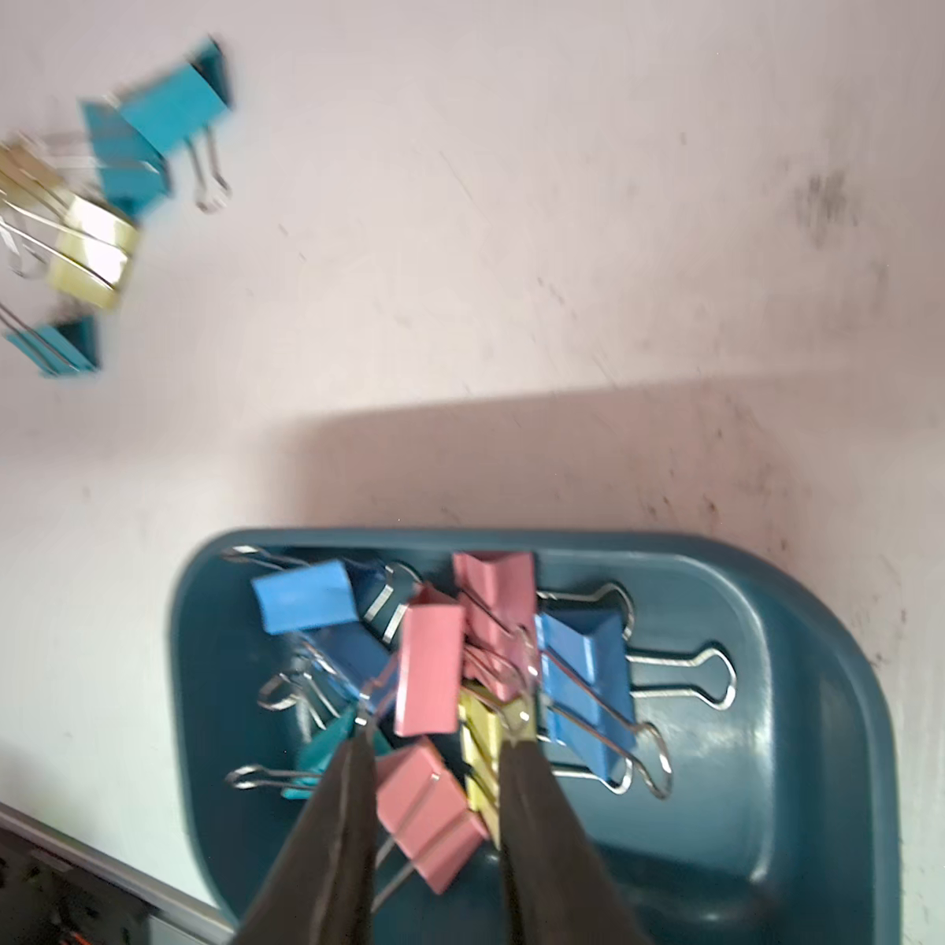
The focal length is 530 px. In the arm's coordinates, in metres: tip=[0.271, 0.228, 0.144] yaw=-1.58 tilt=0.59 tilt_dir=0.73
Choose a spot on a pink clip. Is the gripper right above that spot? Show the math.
Pink clip: pixel (427, 809)
Spot straight below the gripper: (584, 593)
Offset right in the picture: about -0.062 m
Offset up in the picture: about -0.091 m
Picture right, in the arm's axes = (cos(yaw), sin(yaw)) = (cos(-1.58), sin(-1.58)) = (-0.009, -1.000)
Picture up, in the arm's axes = (-sin(yaw), cos(yaw)) = (1.000, -0.009)
Move = offset right * picture right + offset up * picture up = -0.062 * (-0.009, -1.000) + (-0.091) * (1.000, -0.009) = (-0.090, 0.063) m
New position = tip + move = (0.271, 0.228) + (-0.090, 0.063) = (0.181, 0.291) m
Distance to move = sqrt((-0.090)^2 + 0.063^2) = 0.110 m
Lined up (within 0.02 m)? 0.110 >= 0.02, so no
